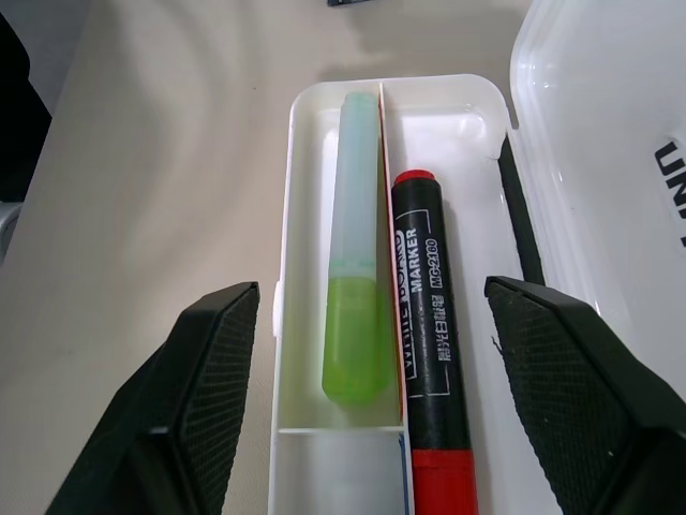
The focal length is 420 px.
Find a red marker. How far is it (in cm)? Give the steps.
Location: (429, 322)
Edge pixels: (403, 346), (457, 341)
Size in pixels = √((457 - 403)² + (346 - 341)²) = 54 px
Physical size ≈ 1.6 cm
Depth = focal length × physical size / size in pixels = 420 × 1.6 / 54 = 12.4 cm
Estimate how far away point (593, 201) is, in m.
0.124
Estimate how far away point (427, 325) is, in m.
0.126
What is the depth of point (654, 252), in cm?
9.9
